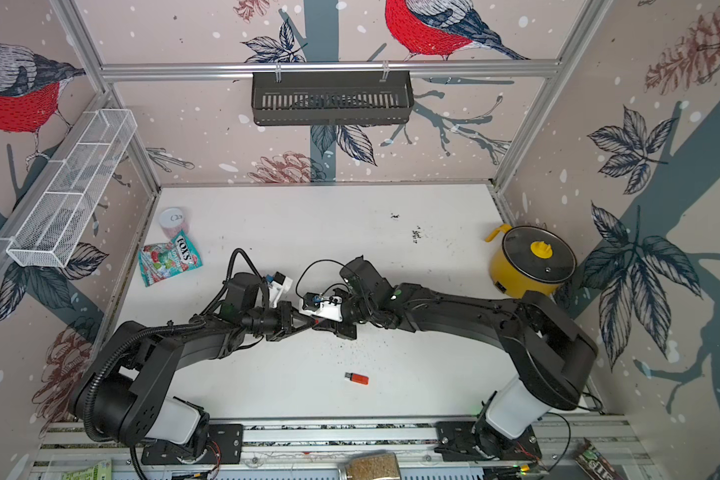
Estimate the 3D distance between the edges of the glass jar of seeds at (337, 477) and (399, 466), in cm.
11.9
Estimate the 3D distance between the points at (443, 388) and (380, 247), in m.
0.40
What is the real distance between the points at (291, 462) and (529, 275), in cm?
68.2
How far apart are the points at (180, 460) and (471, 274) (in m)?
0.83
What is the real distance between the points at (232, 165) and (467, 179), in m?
0.83
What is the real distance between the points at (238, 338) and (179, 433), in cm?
17.6
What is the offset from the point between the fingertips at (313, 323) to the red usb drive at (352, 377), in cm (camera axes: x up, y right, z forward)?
-12.0, 9.0, -1.1
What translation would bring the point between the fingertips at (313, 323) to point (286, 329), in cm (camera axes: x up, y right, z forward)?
1.3, -5.8, -8.7
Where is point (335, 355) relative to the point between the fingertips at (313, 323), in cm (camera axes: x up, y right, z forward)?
-8.6, 5.4, 2.8
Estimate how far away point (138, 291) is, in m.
0.99
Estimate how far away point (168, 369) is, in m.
0.46
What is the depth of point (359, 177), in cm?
126.0
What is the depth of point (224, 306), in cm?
72.9
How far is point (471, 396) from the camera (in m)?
0.82
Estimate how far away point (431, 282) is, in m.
1.00
